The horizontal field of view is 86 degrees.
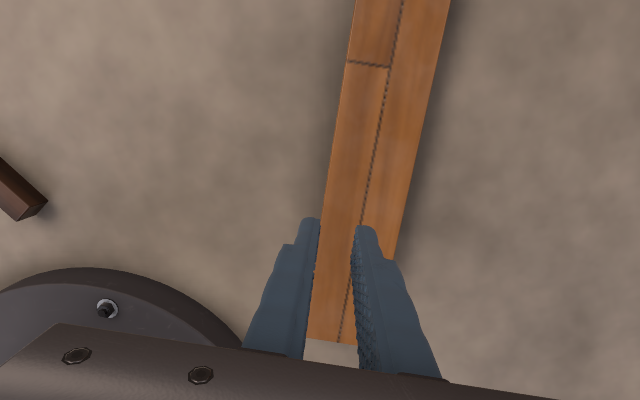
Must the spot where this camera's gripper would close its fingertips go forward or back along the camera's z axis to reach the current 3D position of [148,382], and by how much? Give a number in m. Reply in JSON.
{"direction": "back", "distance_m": 0.144}

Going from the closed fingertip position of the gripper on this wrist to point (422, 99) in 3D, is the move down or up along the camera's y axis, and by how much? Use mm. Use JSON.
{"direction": "up", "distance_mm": 126}

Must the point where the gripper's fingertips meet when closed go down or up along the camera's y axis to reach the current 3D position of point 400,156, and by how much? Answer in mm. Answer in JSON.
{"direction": "up", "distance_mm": 70}

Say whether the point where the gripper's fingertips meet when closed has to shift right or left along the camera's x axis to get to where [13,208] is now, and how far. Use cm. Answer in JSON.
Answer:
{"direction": "left", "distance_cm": 37.6}

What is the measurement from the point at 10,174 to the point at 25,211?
0.169 ft

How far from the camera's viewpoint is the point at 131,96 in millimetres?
403

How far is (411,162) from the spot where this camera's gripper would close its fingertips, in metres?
0.195

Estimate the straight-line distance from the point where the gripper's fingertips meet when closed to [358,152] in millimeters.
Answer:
180

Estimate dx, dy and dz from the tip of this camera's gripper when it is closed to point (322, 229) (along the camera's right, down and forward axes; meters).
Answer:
(-0.007, 0.009, 0.185)

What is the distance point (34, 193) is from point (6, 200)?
0.027 metres

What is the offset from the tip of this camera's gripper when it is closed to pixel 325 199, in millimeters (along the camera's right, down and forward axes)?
(-3, -25, 176)

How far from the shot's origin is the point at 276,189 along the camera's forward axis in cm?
42.4

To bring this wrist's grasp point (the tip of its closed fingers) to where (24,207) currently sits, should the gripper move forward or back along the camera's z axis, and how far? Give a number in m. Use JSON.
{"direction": "forward", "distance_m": 0.206}

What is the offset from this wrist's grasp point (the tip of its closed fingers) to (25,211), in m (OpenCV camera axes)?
(-0.362, -0.010, 0.209)

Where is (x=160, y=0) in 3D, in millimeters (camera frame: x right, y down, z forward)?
(-173, -216, 375)

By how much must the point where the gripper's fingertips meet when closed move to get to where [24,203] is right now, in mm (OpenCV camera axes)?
(-361, -20, 205)

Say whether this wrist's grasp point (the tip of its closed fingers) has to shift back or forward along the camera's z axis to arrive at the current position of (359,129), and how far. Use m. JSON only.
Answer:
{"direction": "forward", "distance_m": 0.155}

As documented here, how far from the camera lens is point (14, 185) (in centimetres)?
41.6

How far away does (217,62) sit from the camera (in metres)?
0.389

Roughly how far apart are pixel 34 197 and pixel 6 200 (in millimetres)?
26
